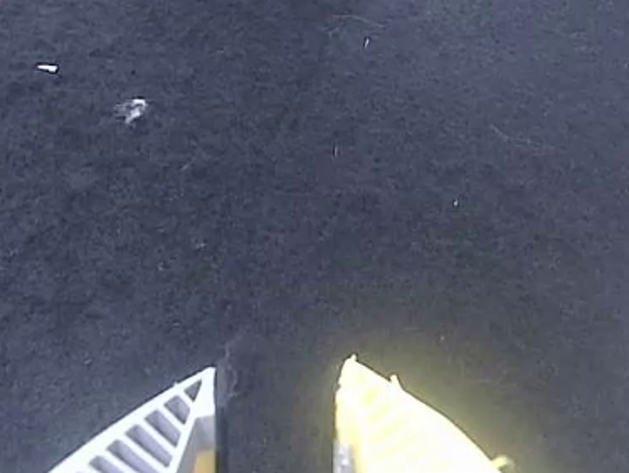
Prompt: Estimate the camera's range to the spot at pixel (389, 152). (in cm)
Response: Somewhere near 25 cm.

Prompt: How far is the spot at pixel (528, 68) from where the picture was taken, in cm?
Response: Roughly 29 cm from the viewpoint.

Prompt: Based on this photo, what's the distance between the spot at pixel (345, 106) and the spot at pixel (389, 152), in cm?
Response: I get 2 cm.

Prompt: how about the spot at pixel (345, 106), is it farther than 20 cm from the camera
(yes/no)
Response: Yes

